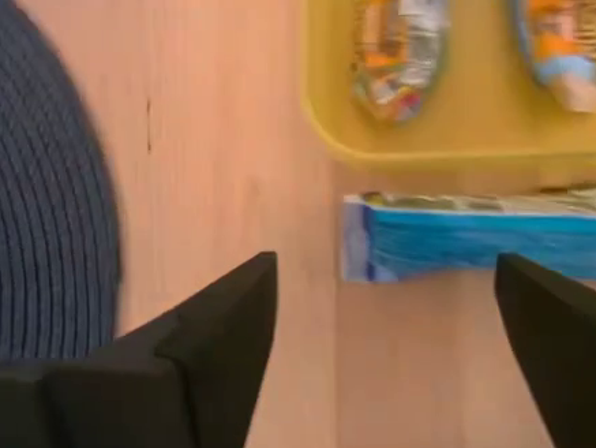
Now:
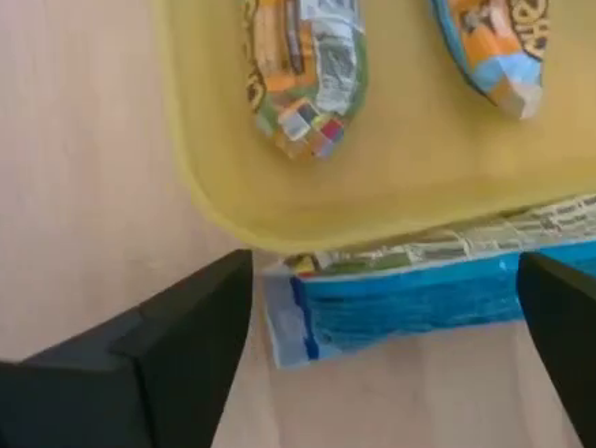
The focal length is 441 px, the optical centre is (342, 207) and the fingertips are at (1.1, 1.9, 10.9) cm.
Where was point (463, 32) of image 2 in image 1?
[532, 33]
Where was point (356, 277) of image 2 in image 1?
[412, 211]
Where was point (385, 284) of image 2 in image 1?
[434, 220]
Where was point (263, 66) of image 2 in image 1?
[366, 47]
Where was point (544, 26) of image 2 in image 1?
out of view
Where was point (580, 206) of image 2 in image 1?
out of view
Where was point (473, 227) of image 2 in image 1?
[516, 195]
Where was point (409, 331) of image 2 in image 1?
[451, 264]
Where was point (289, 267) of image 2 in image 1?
[364, 200]
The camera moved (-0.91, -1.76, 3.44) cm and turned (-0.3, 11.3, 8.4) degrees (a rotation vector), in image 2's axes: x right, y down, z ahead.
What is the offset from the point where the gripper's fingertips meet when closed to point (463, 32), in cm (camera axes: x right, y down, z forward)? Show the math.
Same point in image 1: (532, 33)
Lens distortion: small
Corrected for the turn = (532, 33) rotated by (0.3, -11.3, -8.4) degrees = (411, 22)
Disparity in x = 411 - 463 = -52 px
Pixels from centre = 411 - 342 = 69 px
Depth = (focal length · move right - pixels from centre · move ahead) / disparity = (441 · (-0.91) - 69 · 3.44) / (-52) = (-401.31 - 237.36) / (-52) = -638.67 / (-52) = 12.3 cm
Right of the camera = (x - centre x) · depth / focal length = (463 - 342) · 12.3 / 441 = 3.4 cm
Down from the camera = (y - centre y) · depth / focal length = (32 - 207) · 12.3 / 441 = -4.9 cm
From the fingertips = (right, down, depth) - fingertips = (3.4, -4.9, 12.3) - (1.1, 1.9, 10.9) = (2.3, -6.8, 1.4) cm
Between the fingers? no
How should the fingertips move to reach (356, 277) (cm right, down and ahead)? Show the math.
Same point in image 1: (412, 211)
Lens distortion: small
Corrected for the turn = (412, 211) rotated by (0.3, -11.3, -8.4) degrees = (324, 205)
Disparity in y = 205 - 277 = -72 px
Pixels from centre = 205 - 207 = -2 px
Depth = (focal length · move down - pixels from centre · move ahead) / disparity = (441 · (-1.76) - (-2) · 3.44) / (-72) = (-776.16 - (-6.88)) / (-72) = -769.28 / (-72) = 10.7 cm
Right of the camera = (x - centre x) · depth / focal length = (356 - 342) · 10.7 / 441 = 0.3 cm
Down from the camera = (y - centre y) · depth / focal length = (277 - 207) · 10.7 / 441 = 1.7 cm
From the fingertips = (right, down, depth) - fingertips = (0.3, 1.7, 10.7) - (1.1, 1.9, 10.9) = (-0.8, -0.2, -0.2) cm
Between the fingers? yes
